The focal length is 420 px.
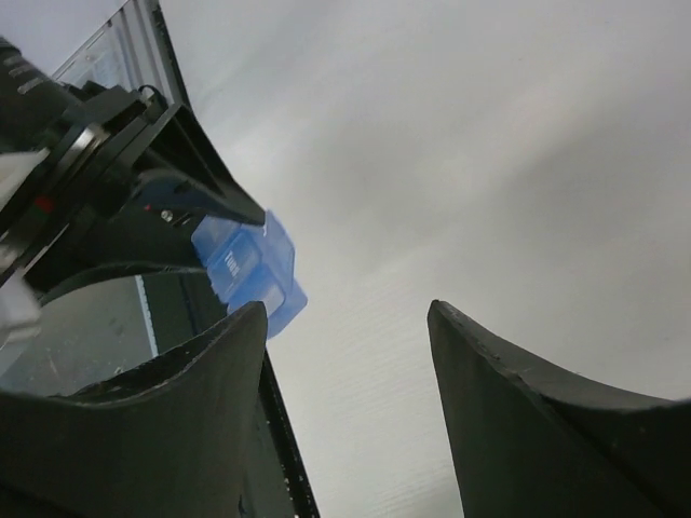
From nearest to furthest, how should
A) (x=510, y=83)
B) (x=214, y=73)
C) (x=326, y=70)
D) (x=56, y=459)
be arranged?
(x=56, y=459), (x=510, y=83), (x=326, y=70), (x=214, y=73)

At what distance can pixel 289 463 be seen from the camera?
402 mm

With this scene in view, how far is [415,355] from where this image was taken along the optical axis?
365mm

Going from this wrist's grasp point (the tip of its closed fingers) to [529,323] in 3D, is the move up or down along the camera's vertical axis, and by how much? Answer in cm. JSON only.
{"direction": "down", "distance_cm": 3.1}

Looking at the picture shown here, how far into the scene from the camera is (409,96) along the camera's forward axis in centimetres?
41.3

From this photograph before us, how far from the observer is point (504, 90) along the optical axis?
373 mm

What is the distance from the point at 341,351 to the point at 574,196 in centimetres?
23.9

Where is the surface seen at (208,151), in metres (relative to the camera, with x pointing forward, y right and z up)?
(0.237, -0.080, 0.062)

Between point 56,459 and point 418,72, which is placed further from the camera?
point 418,72

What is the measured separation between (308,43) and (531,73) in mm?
253

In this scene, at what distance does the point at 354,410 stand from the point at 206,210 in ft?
0.802

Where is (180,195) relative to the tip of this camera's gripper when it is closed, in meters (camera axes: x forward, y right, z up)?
(0.041, -0.076, 0.047)

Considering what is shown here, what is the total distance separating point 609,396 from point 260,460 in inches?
15.99

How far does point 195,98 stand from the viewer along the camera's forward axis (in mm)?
549

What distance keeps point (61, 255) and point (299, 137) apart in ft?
1.057

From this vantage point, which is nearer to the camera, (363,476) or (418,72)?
(363,476)

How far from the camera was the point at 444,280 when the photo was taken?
0.366m

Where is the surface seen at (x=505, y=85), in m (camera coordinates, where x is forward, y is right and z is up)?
(0.374, 0.139, 0.157)

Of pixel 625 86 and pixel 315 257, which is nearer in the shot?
pixel 625 86

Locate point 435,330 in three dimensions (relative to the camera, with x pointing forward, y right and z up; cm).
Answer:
(14.0, 2.8, -2.3)

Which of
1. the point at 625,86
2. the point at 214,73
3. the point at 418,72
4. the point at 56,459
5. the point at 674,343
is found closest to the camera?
the point at 56,459

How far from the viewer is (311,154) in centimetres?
45.2

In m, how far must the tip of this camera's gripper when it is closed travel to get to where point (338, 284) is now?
0.261

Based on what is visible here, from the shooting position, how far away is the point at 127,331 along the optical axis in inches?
20.52

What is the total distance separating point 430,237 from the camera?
1.242 ft

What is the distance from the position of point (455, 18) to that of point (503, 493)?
0.438 meters

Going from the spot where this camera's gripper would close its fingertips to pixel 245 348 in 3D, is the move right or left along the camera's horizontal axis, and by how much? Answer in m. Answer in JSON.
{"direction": "left", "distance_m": 0.028}
